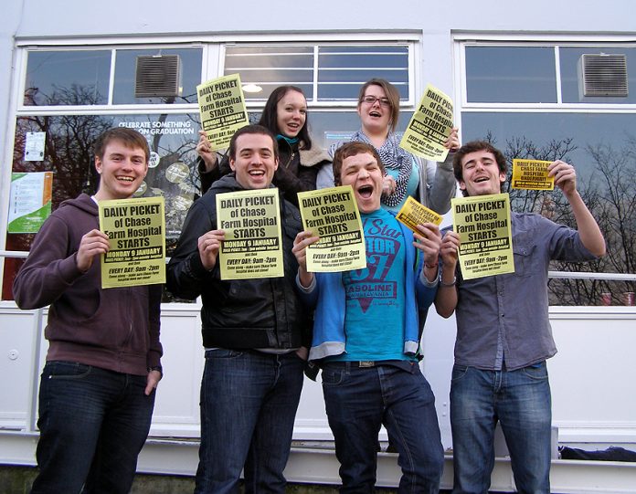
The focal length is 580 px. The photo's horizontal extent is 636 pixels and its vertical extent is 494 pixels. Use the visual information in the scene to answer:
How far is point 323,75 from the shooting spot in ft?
15.7

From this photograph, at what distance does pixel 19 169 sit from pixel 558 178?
4220 mm

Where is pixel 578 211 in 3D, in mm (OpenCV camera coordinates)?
(1127, -154, 2514)

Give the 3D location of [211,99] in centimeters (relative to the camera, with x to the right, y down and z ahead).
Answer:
(-57, -79, 313)

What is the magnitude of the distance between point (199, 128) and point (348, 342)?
300cm

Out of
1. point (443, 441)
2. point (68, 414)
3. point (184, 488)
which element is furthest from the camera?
point (443, 441)

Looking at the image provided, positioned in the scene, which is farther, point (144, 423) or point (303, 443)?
point (303, 443)

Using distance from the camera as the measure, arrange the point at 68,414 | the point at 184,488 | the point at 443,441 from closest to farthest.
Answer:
the point at 68,414 → the point at 184,488 → the point at 443,441

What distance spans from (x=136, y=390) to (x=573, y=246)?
6.44 ft

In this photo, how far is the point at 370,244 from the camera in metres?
2.53

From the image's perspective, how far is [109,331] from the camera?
2.26 m

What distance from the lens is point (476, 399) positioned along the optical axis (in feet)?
8.07

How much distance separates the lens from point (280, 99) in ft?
9.98

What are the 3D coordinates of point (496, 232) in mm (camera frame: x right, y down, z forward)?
(771, -63, 2510)

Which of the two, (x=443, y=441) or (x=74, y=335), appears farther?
(x=443, y=441)

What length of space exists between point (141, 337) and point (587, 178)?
380 cm

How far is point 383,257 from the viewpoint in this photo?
2508 mm

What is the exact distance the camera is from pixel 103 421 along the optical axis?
2307mm

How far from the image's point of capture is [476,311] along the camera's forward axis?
260 cm

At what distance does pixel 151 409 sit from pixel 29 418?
1348mm

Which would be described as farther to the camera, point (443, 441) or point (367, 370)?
point (443, 441)

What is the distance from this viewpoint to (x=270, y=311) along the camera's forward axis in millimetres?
2428

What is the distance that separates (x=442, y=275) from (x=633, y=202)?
2.95 meters
